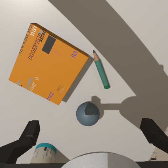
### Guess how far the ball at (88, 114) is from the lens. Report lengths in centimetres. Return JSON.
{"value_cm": 29.6}

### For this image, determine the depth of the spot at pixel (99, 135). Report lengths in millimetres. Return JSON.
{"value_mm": 391}

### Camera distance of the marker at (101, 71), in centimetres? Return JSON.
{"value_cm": 29.6}

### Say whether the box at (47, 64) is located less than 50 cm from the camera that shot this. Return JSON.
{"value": true}

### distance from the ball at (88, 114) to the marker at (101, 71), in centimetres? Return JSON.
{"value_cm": 9.8}

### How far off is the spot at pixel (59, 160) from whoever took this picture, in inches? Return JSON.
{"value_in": 17.1}

